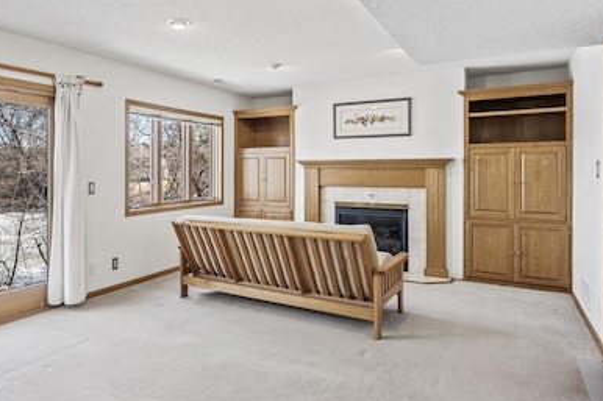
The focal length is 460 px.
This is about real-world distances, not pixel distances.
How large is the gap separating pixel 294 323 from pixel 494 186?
2.89 m

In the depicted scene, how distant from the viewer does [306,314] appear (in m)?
4.03

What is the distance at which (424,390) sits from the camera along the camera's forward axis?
2.75 m

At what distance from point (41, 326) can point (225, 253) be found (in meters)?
1.60

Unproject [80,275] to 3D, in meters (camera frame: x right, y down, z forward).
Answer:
(-2.04, 0.69, 4.02)

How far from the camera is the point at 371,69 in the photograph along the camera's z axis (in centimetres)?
548

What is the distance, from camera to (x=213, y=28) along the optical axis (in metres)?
3.64

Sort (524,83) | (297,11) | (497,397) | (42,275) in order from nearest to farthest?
1. (497,397)
2. (297,11)
3. (42,275)
4. (524,83)

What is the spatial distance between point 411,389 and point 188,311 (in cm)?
204

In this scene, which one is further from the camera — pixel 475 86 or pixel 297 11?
pixel 475 86

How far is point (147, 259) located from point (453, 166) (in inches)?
145

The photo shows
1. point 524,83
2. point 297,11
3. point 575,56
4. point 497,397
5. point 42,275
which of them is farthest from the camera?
point 524,83

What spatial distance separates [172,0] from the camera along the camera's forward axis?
117 inches

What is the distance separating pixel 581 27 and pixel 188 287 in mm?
3812

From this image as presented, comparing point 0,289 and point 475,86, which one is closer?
point 0,289

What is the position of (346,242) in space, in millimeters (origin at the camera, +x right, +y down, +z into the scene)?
(294, 294, 3347)

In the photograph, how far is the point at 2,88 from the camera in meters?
3.47

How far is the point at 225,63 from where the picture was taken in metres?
4.81

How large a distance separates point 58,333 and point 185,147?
3113mm

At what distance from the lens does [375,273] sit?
3503mm

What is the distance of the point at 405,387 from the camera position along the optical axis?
2.77 m

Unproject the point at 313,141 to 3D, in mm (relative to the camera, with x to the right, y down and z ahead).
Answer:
(127, -817, 6318)

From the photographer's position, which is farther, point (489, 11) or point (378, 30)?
point (378, 30)
